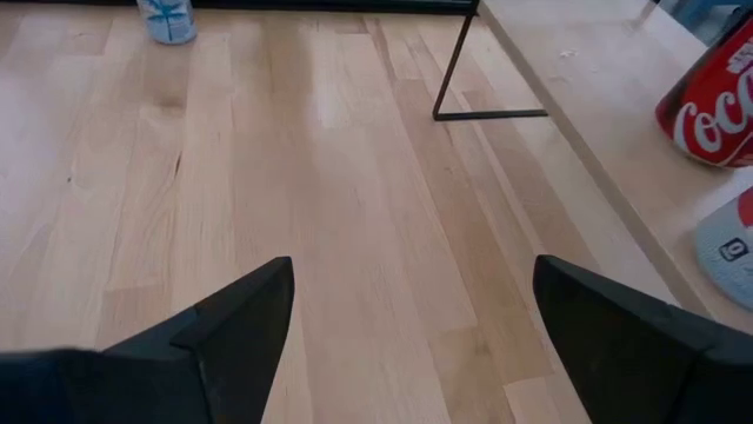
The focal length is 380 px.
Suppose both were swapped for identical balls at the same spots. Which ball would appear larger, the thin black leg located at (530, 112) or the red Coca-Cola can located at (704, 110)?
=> the red Coca-Cola can
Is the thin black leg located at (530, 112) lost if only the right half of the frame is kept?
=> no
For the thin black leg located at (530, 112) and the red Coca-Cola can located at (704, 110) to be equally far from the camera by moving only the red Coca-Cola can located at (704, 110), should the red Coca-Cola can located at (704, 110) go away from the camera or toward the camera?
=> away from the camera
